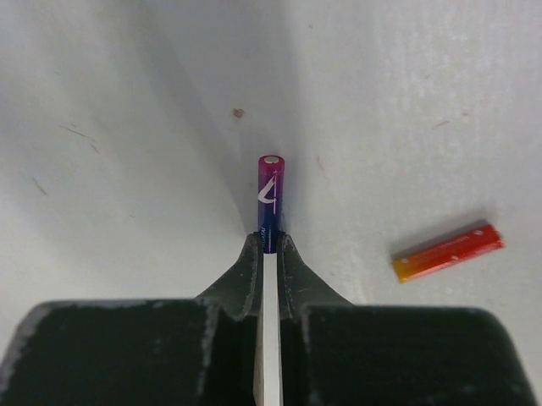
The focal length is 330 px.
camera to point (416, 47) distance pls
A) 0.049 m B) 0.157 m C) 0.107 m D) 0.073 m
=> C) 0.107 m
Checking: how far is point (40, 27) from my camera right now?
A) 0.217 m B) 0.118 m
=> B) 0.118 m
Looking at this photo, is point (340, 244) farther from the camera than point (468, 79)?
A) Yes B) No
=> A) Yes
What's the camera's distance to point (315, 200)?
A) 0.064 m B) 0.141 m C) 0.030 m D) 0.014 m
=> B) 0.141 m
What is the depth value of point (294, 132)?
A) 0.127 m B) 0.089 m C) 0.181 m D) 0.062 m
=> A) 0.127 m
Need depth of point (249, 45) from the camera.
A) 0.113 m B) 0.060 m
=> A) 0.113 m
